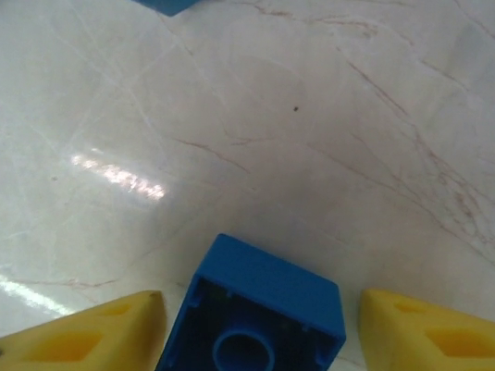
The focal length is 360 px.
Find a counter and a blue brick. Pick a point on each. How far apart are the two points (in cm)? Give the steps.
Counter: pixel (353, 105), depth ≈ 8.1 cm
Blue brick: pixel (268, 286), depth ≈ 7.7 cm
Gap in the image plane ≈ 4.4 cm
Depth gap = 8.1 − 7.7 = 0.4 cm
Straight-line distance = √(gap in the image plane² + depth gap²) = √(4.4² + 0.4²) = 4.4 cm
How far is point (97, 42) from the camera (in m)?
0.086
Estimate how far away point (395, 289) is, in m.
0.090
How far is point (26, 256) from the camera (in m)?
0.103
